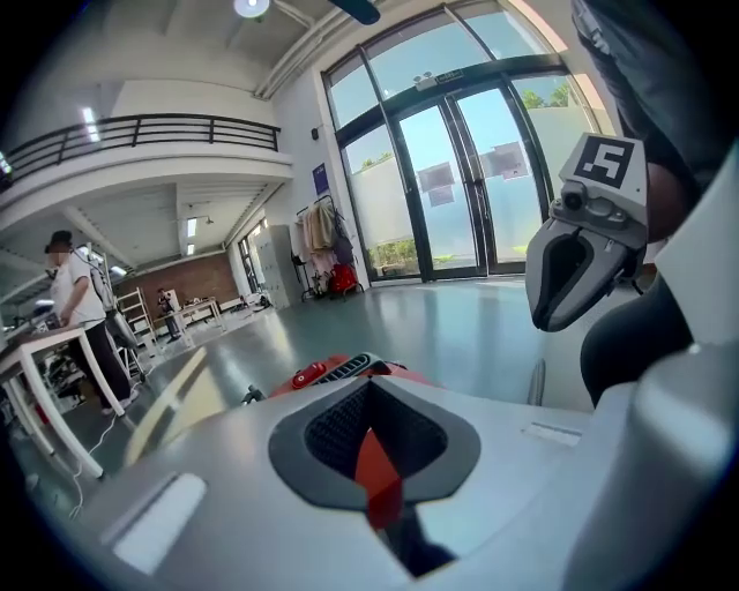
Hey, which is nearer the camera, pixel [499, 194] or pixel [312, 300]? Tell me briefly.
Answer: Going with pixel [499, 194].
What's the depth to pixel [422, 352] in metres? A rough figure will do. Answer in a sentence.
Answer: The camera is 0.9 m from pixel [422, 352].
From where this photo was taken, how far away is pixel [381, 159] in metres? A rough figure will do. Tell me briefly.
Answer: Around 2.2 m.
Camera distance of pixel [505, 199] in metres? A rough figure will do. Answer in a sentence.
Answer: I'd estimate 1.6 m.
